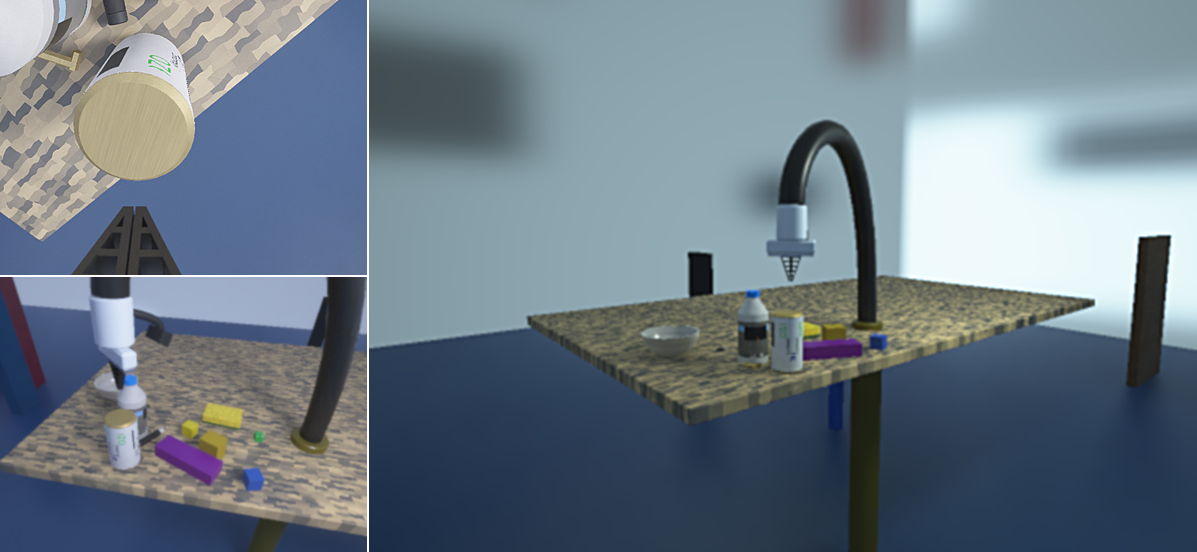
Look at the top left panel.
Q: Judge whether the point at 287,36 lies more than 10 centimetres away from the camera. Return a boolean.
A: True
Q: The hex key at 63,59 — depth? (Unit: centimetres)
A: Somewhere near 24.9 centimetres.
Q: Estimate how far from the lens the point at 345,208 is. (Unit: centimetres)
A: 144.4 centimetres.
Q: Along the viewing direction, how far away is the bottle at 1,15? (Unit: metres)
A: Looks like 0.117 metres.
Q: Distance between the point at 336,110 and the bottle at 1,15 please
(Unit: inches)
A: That's roughly 49.8 inches.
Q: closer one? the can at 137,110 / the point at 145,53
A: The can at 137,110, by the look of it.
